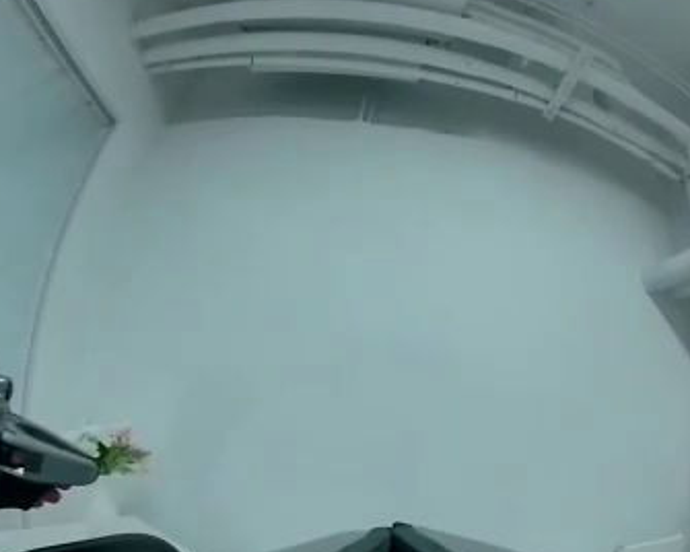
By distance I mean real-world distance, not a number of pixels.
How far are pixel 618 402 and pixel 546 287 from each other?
0.663m

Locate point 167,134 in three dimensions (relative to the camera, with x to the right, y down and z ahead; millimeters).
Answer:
(-992, -832, 1717)

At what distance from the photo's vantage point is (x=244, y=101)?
1.782 metres

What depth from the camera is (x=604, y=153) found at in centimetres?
166.2

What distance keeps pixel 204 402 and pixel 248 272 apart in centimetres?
55.1

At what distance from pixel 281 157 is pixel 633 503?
7.941 feet

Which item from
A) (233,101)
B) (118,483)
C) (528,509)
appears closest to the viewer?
(528,509)

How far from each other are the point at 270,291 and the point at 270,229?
0.952 feet

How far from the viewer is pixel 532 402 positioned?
1.047m

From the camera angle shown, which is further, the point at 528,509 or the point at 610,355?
the point at 610,355

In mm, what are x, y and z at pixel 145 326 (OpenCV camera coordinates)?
(-865, 170, 1258)

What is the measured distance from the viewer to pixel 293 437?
1.044 metres

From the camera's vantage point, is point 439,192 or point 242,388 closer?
point 242,388

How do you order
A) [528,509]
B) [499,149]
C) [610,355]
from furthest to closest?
[499,149] → [610,355] → [528,509]

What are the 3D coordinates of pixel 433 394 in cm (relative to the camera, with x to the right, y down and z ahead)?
(33.5, 44.2, 108.4)

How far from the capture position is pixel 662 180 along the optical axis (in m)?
1.629

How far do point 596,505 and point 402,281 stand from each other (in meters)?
1.351

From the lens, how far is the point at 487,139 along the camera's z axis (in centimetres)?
163.1

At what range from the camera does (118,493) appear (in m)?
0.973

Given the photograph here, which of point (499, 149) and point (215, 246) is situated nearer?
point (215, 246)

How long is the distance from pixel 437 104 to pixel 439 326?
1327mm

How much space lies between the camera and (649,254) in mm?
1354

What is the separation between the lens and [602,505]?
821 mm
